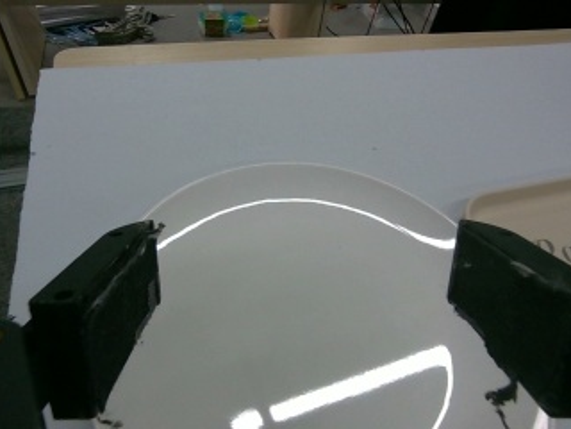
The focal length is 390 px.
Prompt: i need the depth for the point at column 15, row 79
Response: 53.1 in.

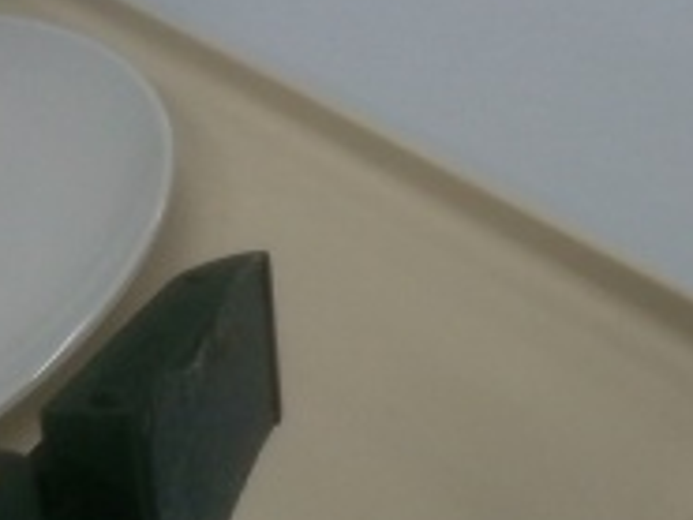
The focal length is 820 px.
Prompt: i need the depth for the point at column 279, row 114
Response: 11.0 in.

